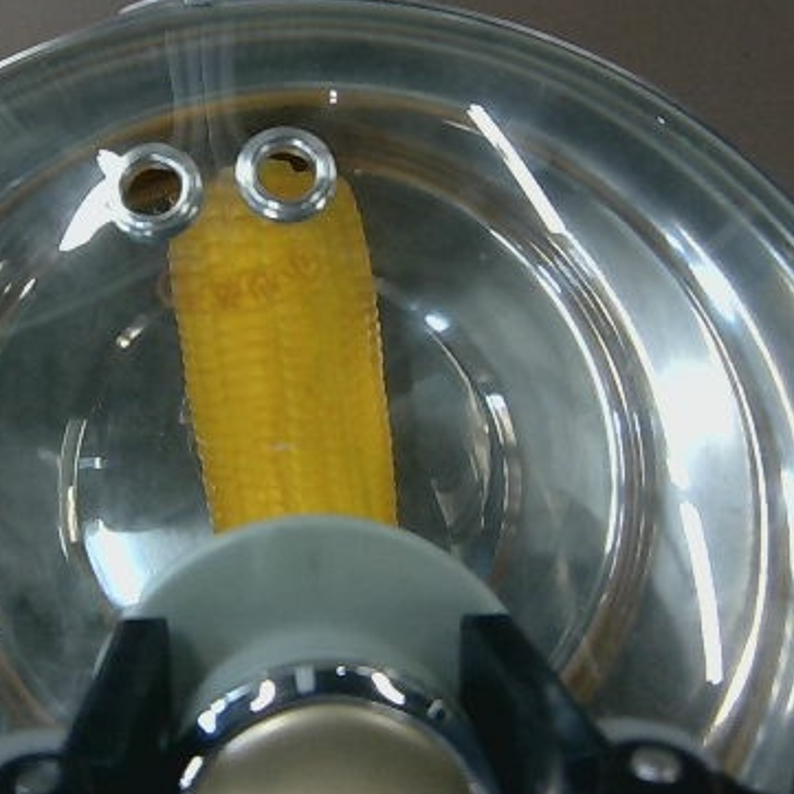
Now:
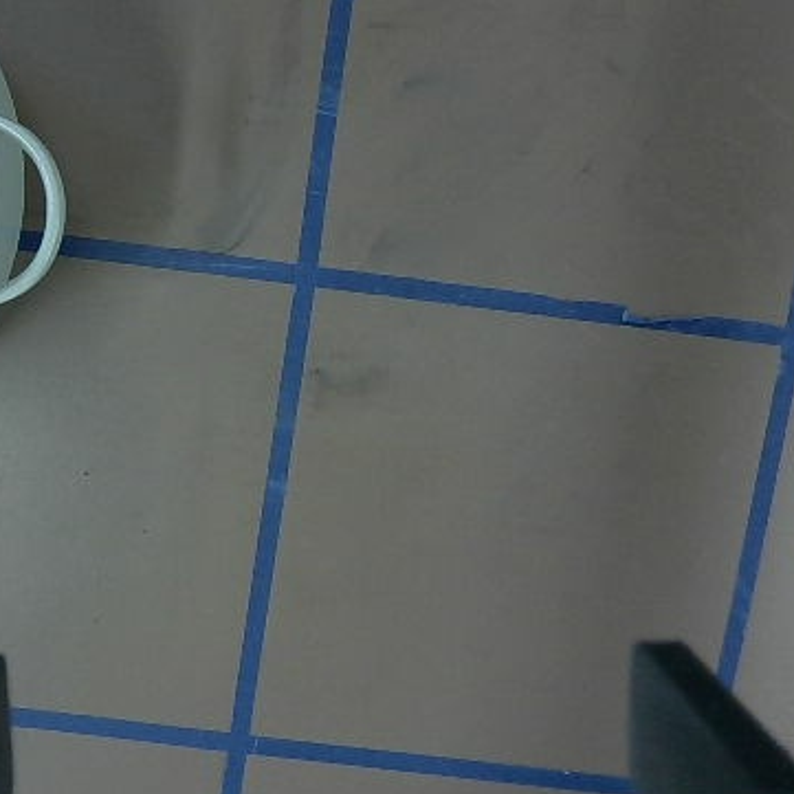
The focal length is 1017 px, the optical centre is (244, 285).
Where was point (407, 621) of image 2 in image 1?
out of view
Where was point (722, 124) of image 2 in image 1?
out of view
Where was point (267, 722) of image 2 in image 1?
out of view
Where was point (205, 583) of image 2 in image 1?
out of view
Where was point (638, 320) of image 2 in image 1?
out of view
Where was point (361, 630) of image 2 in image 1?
out of view
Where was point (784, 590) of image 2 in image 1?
out of view
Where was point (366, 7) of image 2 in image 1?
out of view
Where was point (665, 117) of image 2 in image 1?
out of view
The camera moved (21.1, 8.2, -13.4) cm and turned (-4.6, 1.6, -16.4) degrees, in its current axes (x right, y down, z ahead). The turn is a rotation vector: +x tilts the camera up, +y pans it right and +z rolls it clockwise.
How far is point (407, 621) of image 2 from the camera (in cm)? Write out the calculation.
Match in image 1: out of view, so can't triangulate
Depth ~ 50.1 cm
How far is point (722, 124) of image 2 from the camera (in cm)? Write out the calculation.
Match in image 1: out of view, so can't triangulate
Depth ~ 47.4 cm
